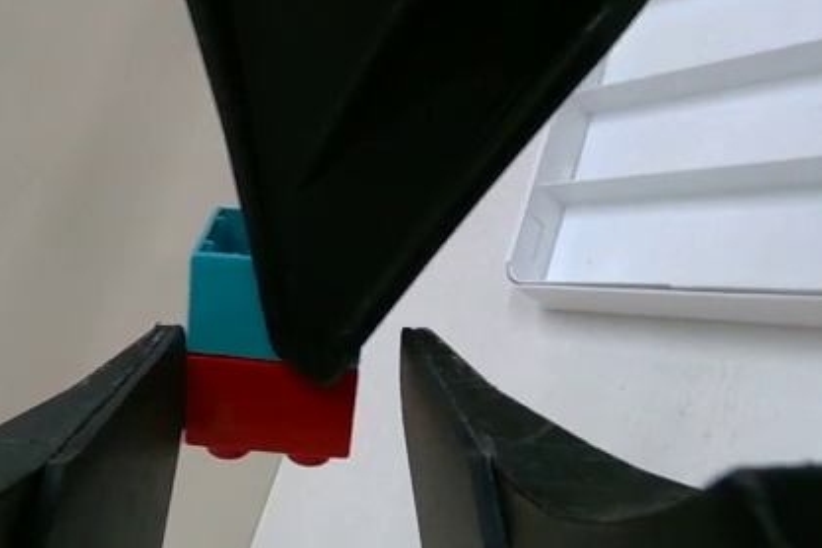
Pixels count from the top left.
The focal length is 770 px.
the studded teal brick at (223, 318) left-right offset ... left 1.1 cm
